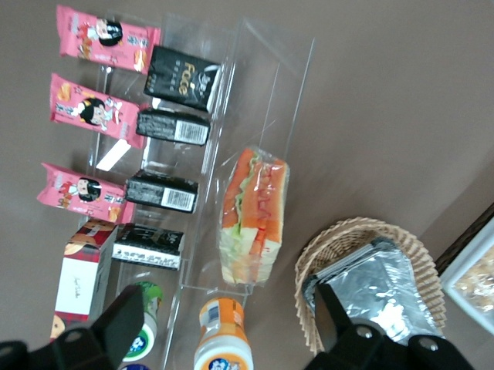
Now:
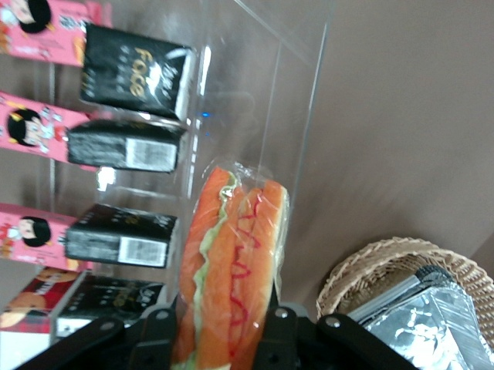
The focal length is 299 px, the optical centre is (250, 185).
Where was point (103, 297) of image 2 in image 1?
[143, 235]
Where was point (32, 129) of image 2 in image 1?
[97, 113]
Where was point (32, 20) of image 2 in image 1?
[108, 37]
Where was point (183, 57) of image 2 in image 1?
[215, 70]
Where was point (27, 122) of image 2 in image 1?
[94, 108]
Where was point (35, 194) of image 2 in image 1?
[83, 165]
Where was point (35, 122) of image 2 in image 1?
[100, 108]
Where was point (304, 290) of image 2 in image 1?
[286, 257]
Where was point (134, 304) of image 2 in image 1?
[165, 241]
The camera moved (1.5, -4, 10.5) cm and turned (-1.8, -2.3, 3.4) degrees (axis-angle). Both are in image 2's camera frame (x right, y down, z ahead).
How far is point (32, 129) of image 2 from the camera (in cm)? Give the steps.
In image 1: (97, 113)
Lens distortion: small
Corrected for the turn = (97, 113) rotated by (1.8, 2.3, -3.4) degrees = (107, 113)
Disparity in x = 107 - 32 = 75 px
Pixels from centre = 107 - 250 = -143 px
Depth = (focal length × move right - pixels from centre × move ahead) / disparity = (299 × 1.5 - (-143) × 10.5) / 75 = (448.5 - (-1501.5)) / 75 = 1950 / 75 = 26.0 cm
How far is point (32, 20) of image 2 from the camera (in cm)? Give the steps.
In image 1: (108, 37)
Lens distortion: small
Corrected for the turn = (108, 37) rotated by (1.8, 2.3, -3.4) degrees = (112, 36)
Disparity in x = 112 - 32 = 80 px
Pixels from centre = 112 - 250 = -138 px
Depth = (focal length × move right - pixels from centre × move ahead) / disparity = (299 × 1.5 - (-138) × 10.5) / 80 = (448.5 - (-1449)) / 80 = 1897.5 / 80 = 23.7 cm
